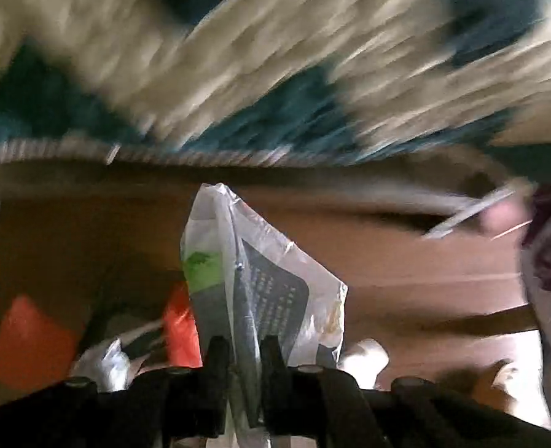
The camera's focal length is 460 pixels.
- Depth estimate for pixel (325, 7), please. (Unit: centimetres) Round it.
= 19
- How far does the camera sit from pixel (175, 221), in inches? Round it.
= 20
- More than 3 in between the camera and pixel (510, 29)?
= Yes.
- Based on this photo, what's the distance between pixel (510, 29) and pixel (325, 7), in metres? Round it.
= 0.10
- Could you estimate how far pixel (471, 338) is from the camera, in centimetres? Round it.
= 57
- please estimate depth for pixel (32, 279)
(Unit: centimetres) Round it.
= 45
